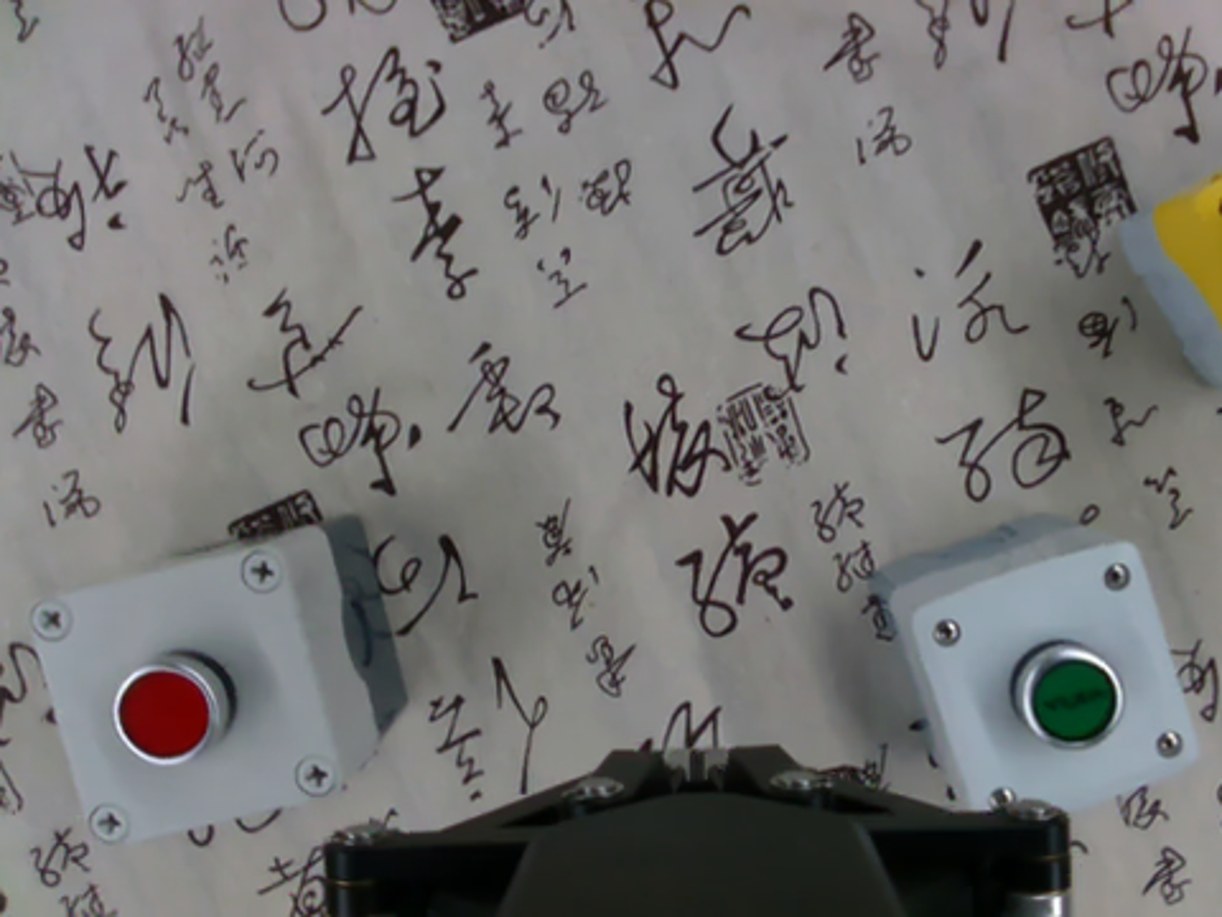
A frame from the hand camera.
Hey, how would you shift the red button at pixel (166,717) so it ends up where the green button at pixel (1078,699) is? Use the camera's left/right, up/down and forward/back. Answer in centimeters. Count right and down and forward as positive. [24.9, -0.1, 2.0]
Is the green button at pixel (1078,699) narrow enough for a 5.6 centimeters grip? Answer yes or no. yes
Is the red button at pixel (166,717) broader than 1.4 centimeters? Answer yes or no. yes
